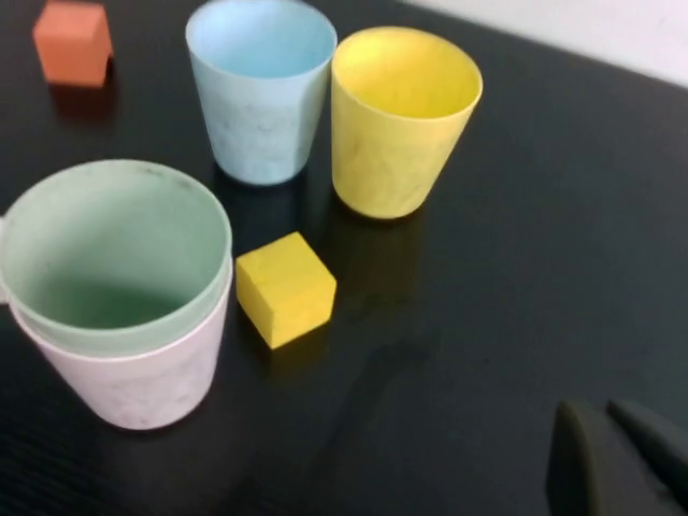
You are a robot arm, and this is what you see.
point-to-point distance the point at (428, 182)–the yellow cup at (403, 129) (centimeters): 5.7
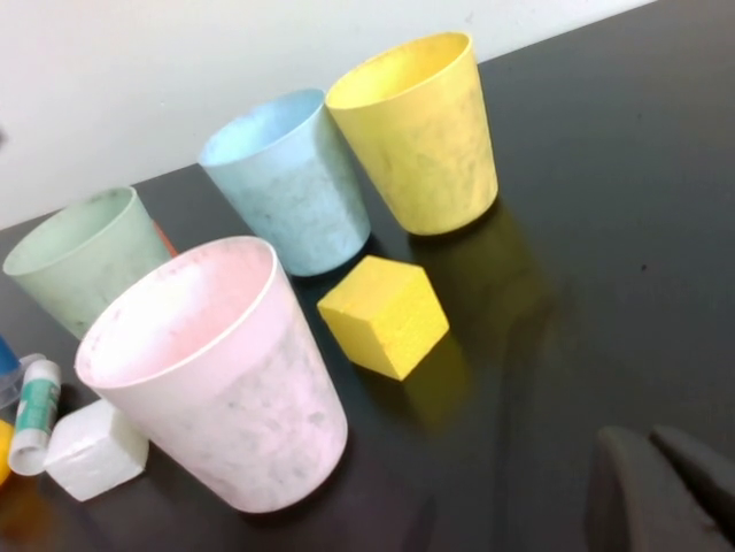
point-to-point distance the point at (151, 161)–the point at (320, 197) (centimeters): 39.7
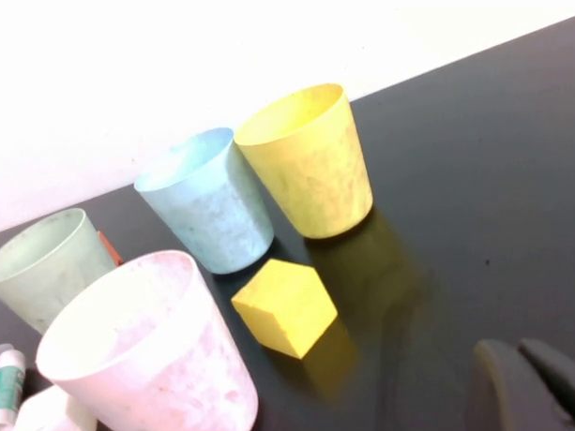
point-to-point distance the point at (326, 271)–the yellow block at (284, 306) (centimeters): 7.6
